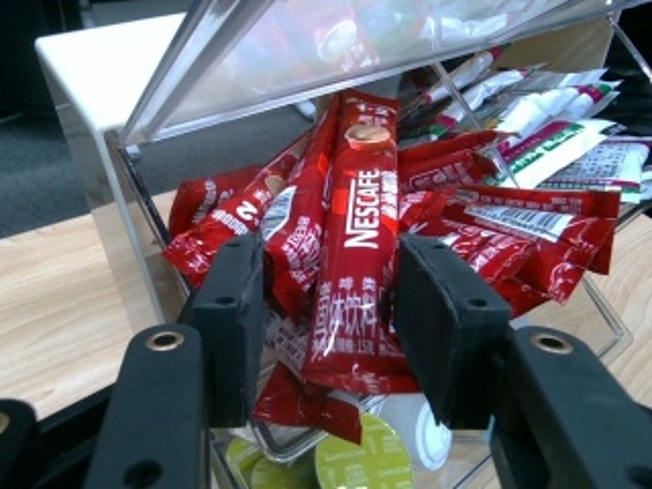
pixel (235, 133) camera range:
13.6 cm.
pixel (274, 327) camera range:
10.0 cm.
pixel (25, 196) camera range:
131.8 cm.
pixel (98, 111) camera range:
10.8 cm.
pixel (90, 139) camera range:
11.1 cm.
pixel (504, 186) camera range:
16.7 cm.
